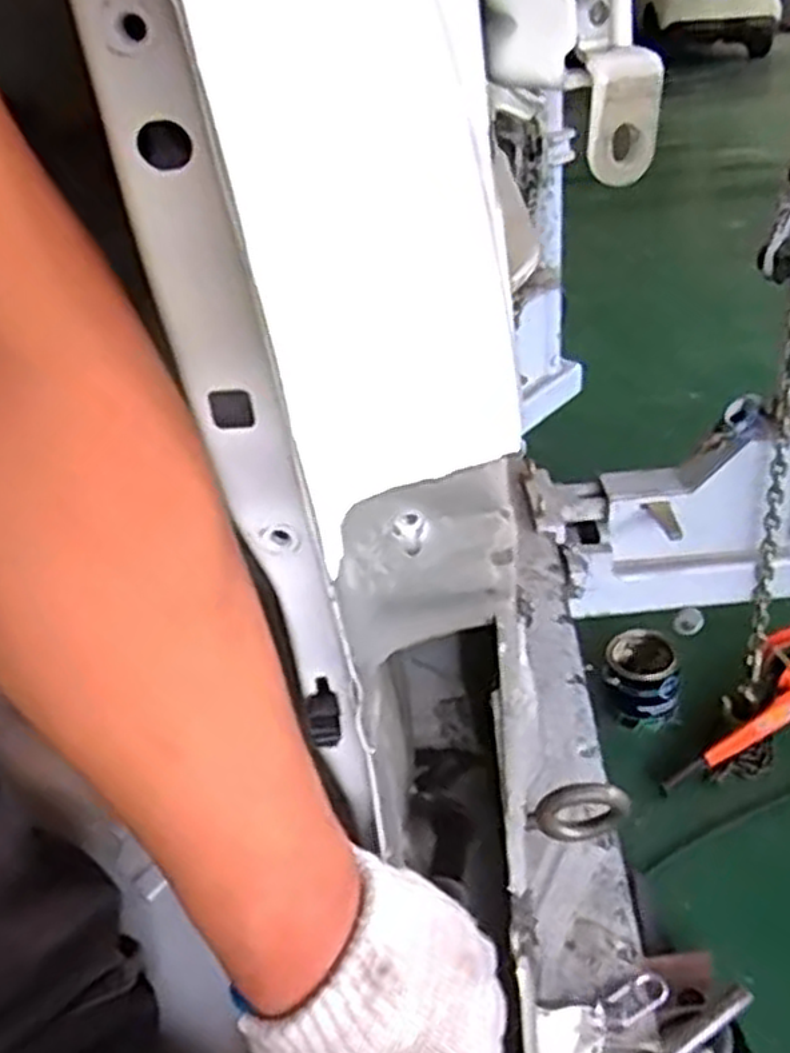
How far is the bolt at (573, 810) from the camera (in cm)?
68.0
